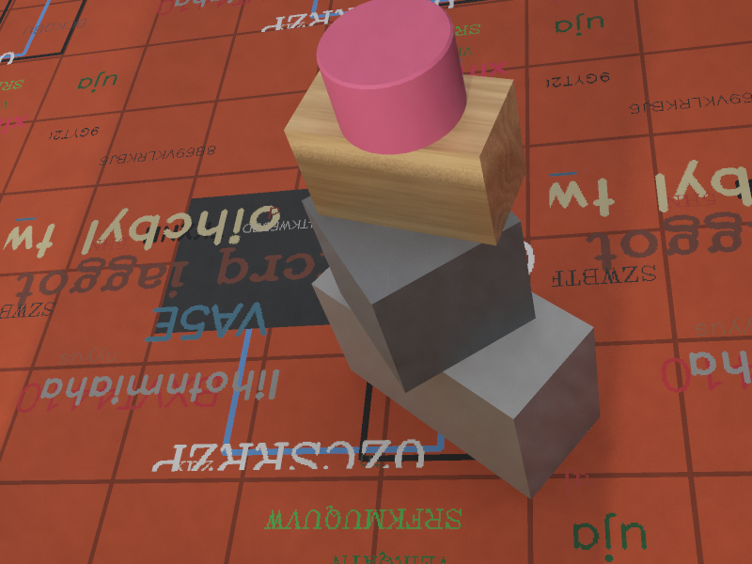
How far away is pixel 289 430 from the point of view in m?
0.340

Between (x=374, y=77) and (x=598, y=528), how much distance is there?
164mm

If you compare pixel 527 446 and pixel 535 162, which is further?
pixel 535 162

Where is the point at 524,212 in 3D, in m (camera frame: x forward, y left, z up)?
(0.377, -0.059, 0.028)

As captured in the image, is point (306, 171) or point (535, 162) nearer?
point (306, 171)

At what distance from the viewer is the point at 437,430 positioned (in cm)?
32.5

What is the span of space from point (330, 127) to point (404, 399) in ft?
0.402

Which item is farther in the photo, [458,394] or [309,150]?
[458,394]

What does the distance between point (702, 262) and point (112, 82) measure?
31.0 cm

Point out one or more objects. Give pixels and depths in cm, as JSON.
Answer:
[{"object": "cylinder", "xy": [393, 74], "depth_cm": 20.8}]

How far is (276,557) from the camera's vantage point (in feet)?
1.023

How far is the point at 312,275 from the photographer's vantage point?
1.252 ft

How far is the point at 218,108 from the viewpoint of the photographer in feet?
1.505

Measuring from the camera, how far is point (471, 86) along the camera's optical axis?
0.763ft

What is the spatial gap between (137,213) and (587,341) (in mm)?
231

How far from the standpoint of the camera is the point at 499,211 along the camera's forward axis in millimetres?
240

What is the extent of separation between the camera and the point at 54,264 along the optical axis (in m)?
0.419

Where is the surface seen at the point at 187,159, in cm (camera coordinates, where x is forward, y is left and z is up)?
(44.1, 8.8, 5.7)
